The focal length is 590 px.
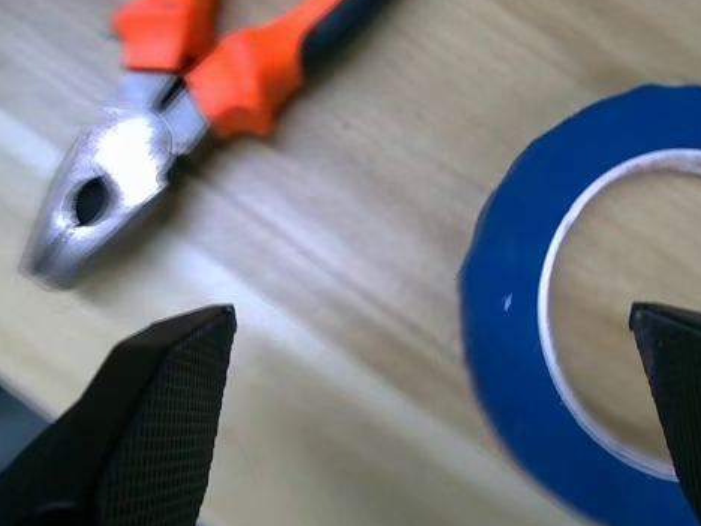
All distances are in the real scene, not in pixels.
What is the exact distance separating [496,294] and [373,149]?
0.160 ft

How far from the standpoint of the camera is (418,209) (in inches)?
6.00

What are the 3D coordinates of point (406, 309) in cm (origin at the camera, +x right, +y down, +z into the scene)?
(1.4, 1.2, 15.0)

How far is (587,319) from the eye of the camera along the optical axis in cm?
14.8

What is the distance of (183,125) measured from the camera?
0.468 feet

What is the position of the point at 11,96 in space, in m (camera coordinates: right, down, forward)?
(-0.087, -0.043, 0.154)

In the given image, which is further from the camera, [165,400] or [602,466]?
[602,466]

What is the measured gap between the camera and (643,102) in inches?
6.03

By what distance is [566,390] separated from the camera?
140 millimetres

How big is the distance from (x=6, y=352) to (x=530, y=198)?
13.8 cm

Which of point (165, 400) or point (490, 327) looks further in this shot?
point (490, 327)

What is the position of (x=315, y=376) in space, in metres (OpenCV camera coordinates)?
(-0.009, 0.029, 0.150)

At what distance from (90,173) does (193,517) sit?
0.294 ft

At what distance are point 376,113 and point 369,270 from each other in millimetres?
41

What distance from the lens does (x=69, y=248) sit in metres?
0.138

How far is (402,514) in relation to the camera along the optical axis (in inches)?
5.83

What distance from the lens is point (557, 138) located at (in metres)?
0.153

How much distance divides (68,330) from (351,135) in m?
0.086

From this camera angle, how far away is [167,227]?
152 millimetres

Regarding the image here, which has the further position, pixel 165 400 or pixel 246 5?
pixel 246 5

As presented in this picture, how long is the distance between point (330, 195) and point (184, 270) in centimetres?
4.1
